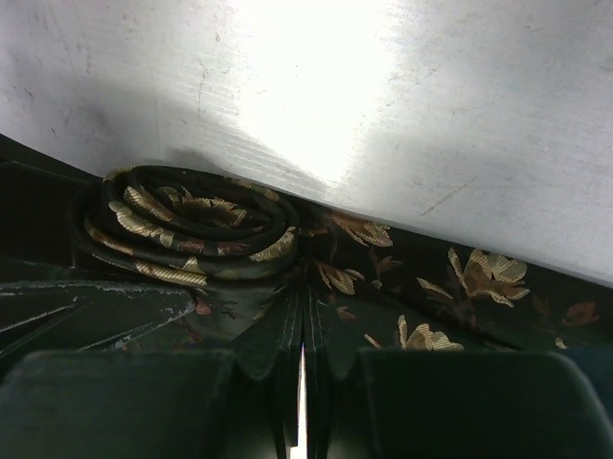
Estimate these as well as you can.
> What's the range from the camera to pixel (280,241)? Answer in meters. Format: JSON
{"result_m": 0.131}
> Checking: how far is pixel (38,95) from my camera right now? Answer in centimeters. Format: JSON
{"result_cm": 16.2}
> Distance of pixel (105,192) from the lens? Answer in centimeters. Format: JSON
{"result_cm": 12.4}
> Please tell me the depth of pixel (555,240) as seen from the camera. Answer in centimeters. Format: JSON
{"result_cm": 12.9}
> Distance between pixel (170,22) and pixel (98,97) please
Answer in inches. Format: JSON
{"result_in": 1.9}
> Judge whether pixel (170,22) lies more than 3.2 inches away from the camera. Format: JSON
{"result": true}
